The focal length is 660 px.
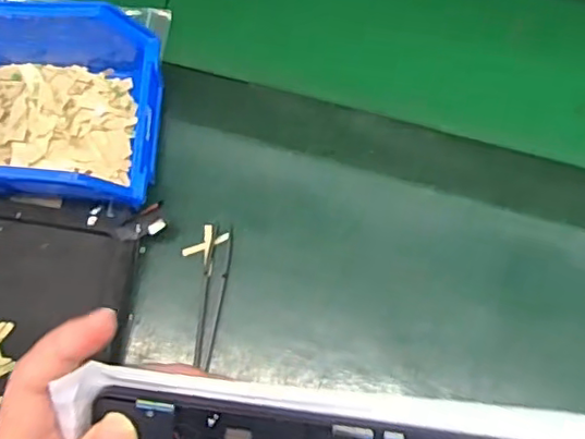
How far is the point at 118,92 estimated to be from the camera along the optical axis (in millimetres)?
425

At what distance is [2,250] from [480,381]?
29.0 centimetres

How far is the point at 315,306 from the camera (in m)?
0.390

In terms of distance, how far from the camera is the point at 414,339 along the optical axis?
0.387m

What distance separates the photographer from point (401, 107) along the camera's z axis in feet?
1.444

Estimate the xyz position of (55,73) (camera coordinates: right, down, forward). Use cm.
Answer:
(-15.5, -9.5, 42.0)

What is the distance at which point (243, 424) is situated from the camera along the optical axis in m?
0.248

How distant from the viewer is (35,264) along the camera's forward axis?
1.264 ft

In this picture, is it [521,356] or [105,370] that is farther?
[521,356]

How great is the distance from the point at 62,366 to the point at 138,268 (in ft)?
0.567

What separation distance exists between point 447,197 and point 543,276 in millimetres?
69

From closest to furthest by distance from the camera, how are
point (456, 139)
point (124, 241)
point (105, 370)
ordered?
point (105, 370) → point (124, 241) → point (456, 139)

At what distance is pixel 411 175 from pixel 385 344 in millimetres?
103

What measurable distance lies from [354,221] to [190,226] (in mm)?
100

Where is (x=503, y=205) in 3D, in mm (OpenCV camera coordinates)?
(126, -9, 410)

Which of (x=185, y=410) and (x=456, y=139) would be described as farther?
(x=456, y=139)

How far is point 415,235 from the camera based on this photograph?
395 mm

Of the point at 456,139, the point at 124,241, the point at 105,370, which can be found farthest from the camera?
the point at 456,139

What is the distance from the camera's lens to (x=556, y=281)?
0.392 metres

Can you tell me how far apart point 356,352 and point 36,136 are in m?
0.237

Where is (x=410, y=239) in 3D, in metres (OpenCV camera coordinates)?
(0.068, 0.011, 0.395)

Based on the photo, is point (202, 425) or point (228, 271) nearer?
point (202, 425)

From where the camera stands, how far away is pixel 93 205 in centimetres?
40.9
